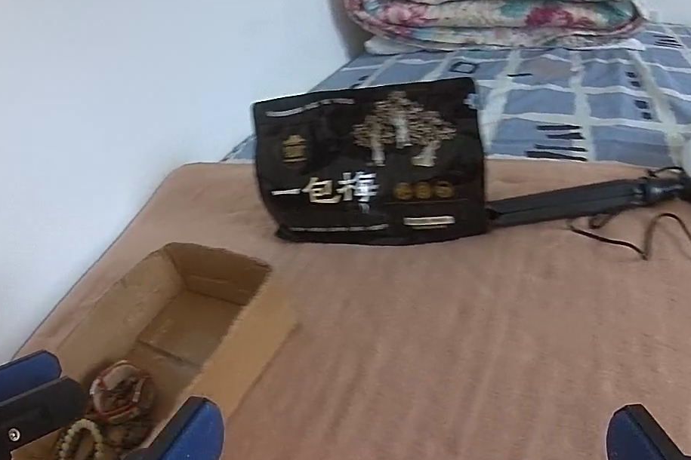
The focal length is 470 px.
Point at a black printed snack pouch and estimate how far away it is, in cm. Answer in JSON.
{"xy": [379, 165], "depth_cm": 44.7}
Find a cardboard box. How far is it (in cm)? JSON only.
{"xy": [203, 319], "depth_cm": 41.3}
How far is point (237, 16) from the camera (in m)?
0.753
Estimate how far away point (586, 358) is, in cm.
32.1
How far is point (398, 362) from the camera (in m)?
0.350
